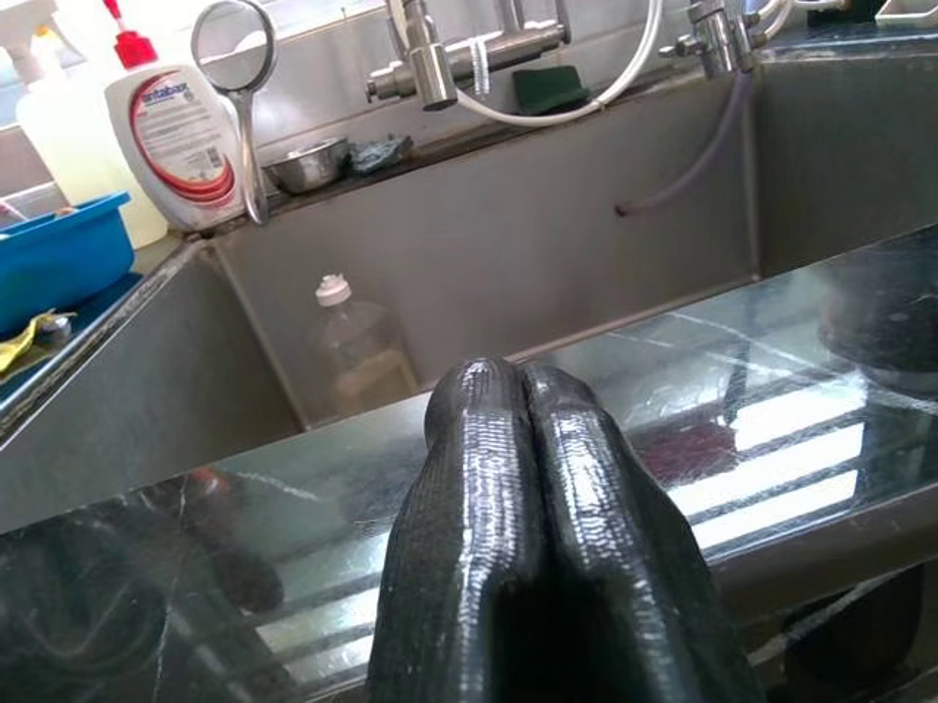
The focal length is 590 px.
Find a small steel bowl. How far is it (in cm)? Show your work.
Position in the image: (308, 169)
Endpoints: (273, 181), (348, 154)
Size in pixels = sqrt((348 - 273)^2 + (181 - 154)^2) = 80 px
Actual size: about 7.2 cm
Distance from the camera = focal length * actual size / size in pixels = 590 * 7.2 / 80 = 53.1 cm
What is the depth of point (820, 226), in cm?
50.2
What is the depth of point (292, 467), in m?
0.157
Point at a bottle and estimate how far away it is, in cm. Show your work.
Position in the image: (359, 337)
Endpoints: (323, 351), (395, 327)
Size in pixels = sqrt((395 - 323)^2 + (351 - 327)^2) = 76 px
Actual size: about 6.9 cm
Distance from the camera = focal length * actual size / size in pixels = 590 * 6.9 / 76 = 53.6 cm
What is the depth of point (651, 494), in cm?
6.5
